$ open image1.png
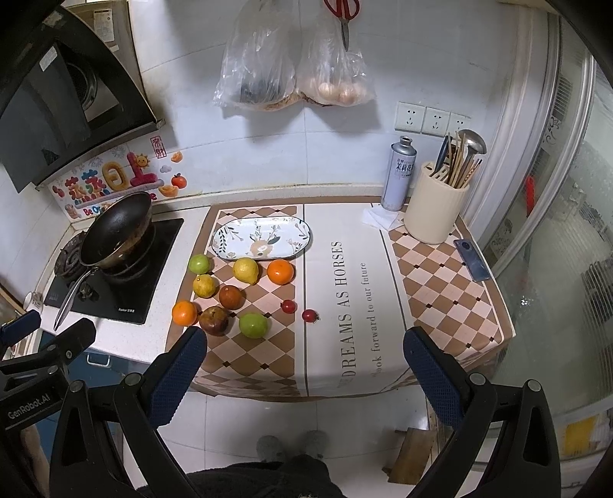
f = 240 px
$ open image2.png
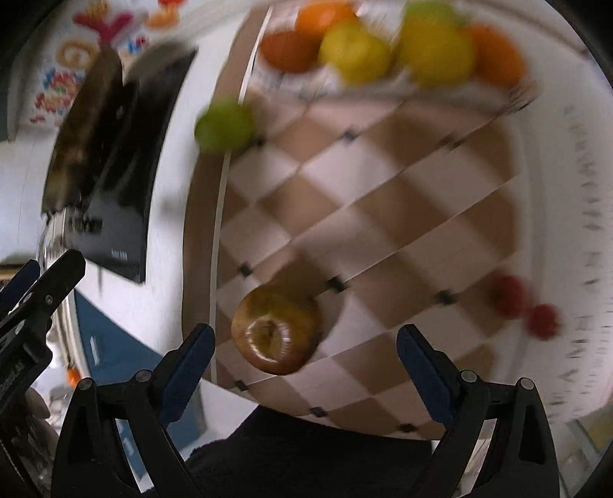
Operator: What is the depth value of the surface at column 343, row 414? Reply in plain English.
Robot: Close to 0.18 m.
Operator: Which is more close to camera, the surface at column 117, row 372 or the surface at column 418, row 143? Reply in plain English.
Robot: The surface at column 418, row 143 is nearer the lens.
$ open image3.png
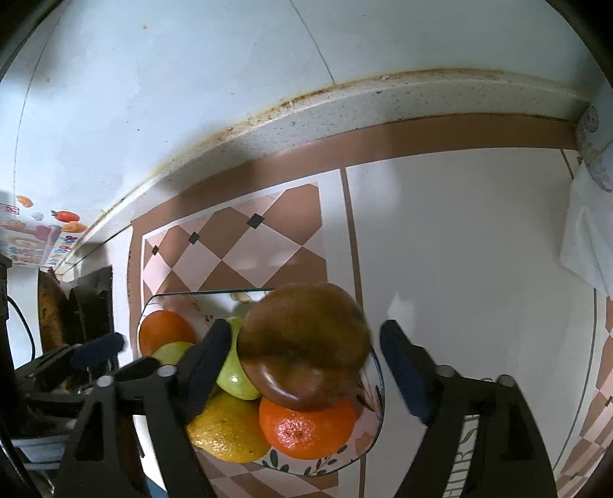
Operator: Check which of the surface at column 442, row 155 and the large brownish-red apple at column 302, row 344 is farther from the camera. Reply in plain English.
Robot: The surface at column 442, row 155 lies farther out.
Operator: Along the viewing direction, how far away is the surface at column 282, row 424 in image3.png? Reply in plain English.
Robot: 0.11 m or so.
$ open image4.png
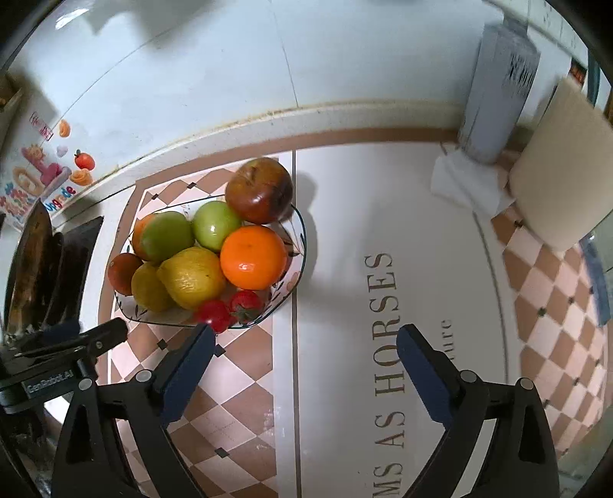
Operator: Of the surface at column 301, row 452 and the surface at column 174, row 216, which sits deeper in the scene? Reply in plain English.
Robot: The surface at column 174, row 216, by depth.
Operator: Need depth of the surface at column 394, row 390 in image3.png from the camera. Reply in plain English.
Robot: Roughly 0.14 m from the viewpoint.
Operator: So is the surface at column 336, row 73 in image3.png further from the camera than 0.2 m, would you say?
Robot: no
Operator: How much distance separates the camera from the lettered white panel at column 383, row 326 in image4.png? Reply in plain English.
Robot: Looks like 0.21 m.
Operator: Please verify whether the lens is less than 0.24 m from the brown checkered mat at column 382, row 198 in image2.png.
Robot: yes
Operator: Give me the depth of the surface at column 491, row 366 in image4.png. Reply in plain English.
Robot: Roughly 0.17 m.
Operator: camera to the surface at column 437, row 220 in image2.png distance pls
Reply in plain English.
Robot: Roughly 0.15 m.
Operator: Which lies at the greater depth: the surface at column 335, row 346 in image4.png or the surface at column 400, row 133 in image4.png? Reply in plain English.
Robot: Farther: the surface at column 400, row 133 in image4.png
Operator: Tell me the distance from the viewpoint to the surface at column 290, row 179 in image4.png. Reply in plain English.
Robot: Depth: 0.20 m.
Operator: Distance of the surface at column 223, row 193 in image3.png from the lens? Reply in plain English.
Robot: 0.22 m or so.
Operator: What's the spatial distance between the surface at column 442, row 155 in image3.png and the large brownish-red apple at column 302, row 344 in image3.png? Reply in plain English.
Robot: About 0.16 m, straight-line.
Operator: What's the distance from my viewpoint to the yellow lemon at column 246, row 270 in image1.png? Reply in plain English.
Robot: Somewhere near 0.54 m.
